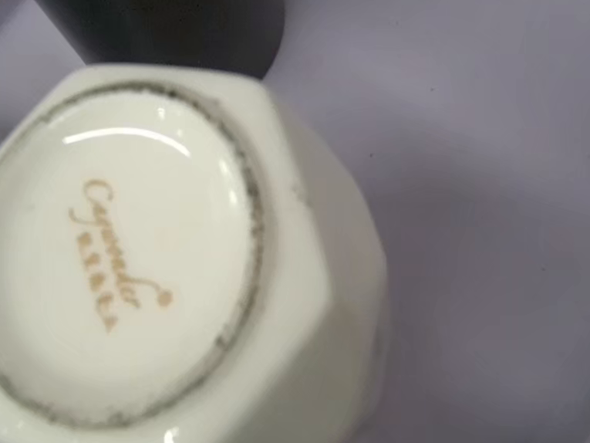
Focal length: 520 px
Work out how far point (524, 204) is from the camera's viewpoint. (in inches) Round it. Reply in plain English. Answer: I'd say 7 inches.
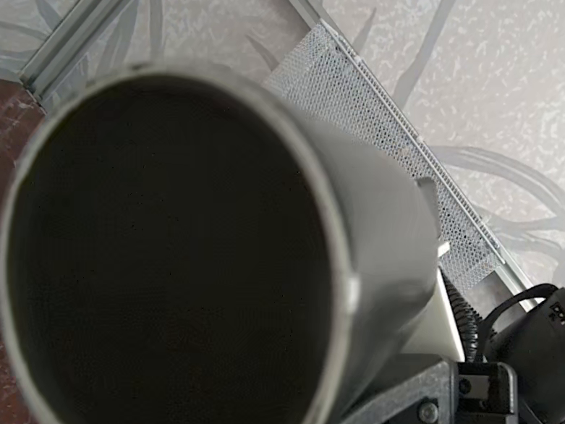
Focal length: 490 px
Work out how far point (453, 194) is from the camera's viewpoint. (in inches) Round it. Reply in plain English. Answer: I'd say 24 inches.
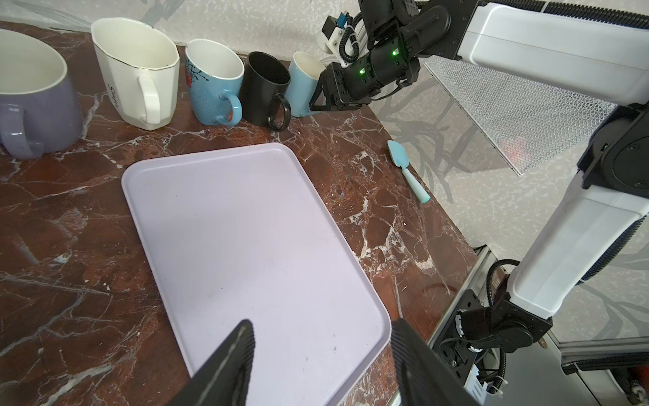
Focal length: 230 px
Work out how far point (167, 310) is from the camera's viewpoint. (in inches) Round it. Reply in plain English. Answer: I'd say 10 inches.
